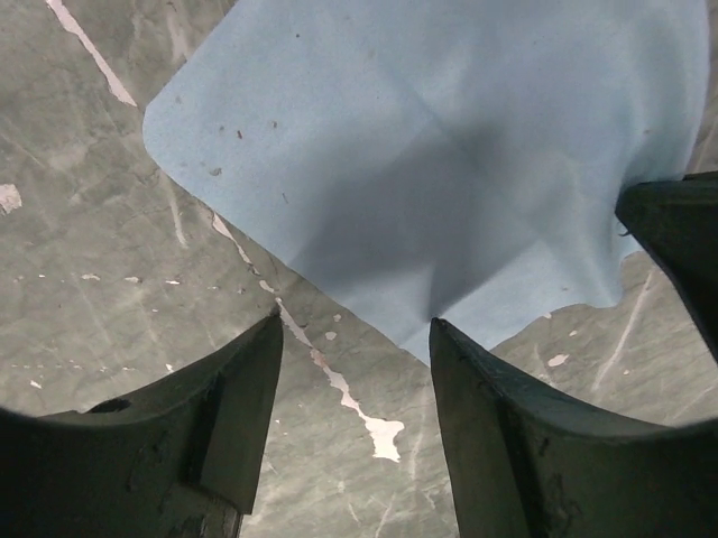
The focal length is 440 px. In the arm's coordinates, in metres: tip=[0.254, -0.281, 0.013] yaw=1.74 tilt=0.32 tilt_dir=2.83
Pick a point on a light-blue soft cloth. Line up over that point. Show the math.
Light-blue soft cloth: pixel (432, 159)
Spot straight below the gripper: (359, 317)
Gap right in the image ≈ 0.022 m
Gap up in the image ≈ 0.056 m
Image right, in the arm's axes = (cos(yaw), sin(yaw)) = (cos(1.74), sin(1.74)) = (-0.168, 0.986)
Image up, in the arm's axes = (-sin(yaw), cos(yaw)) = (-0.986, -0.168)
Move = gap right × image right + gap up × image up = 0.022 × (-0.168, 0.986) + 0.056 × (-0.986, -0.168) = (-0.059, 0.012) m
Target = tip + move = (0.254, -0.281) + (-0.059, 0.012) = (0.195, -0.269) m
Length of the move = √((-0.059)² + 0.012²) = 0.060 m
Lined up before moving (within 0.02 m)? 0.060 ≥ 0.02, so no
